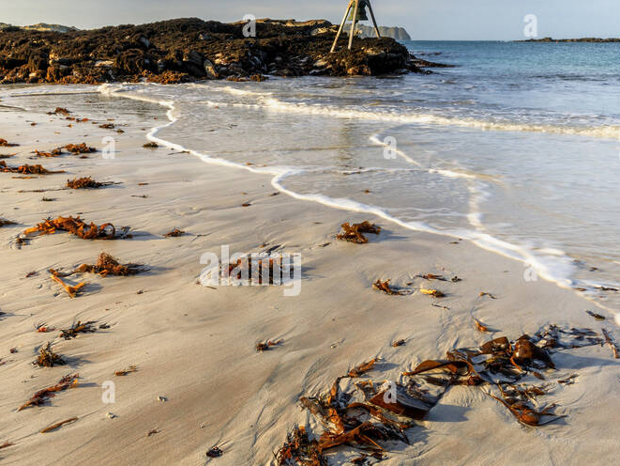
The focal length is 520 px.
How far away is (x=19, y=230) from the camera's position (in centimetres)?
544

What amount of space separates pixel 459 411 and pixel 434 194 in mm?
5241

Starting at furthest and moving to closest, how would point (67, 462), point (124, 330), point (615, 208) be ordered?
1. point (615, 208)
2. point (124, 330)
3. point (67, 462)

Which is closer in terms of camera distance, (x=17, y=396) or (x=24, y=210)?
(x=17, y=396)

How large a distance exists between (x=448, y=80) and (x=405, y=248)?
30017 mm

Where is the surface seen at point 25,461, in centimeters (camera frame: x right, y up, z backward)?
(-146, -116, -237)

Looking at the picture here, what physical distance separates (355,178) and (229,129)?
238 inches

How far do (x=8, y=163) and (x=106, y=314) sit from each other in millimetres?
5933

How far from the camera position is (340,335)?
3.78 meters

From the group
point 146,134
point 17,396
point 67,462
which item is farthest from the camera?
point 146,134

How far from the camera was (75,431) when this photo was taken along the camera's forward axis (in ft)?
8.53

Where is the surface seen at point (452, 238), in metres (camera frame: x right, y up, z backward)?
(1.54, -0.10, -6.05)

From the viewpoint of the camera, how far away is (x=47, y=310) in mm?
3866

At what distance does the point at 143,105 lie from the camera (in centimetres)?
1895

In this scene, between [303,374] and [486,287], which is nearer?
[303,374]

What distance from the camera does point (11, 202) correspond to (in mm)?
6385

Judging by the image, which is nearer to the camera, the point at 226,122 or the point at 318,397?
the point at 318,397

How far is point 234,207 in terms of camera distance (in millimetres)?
6770

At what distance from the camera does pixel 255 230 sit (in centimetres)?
594

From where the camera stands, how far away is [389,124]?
15399mm

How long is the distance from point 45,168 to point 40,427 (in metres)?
6.43

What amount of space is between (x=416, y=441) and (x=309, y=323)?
1.38 meters

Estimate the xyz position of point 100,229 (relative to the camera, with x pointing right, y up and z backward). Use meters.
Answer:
(-2.27, 0.03, -5.45)
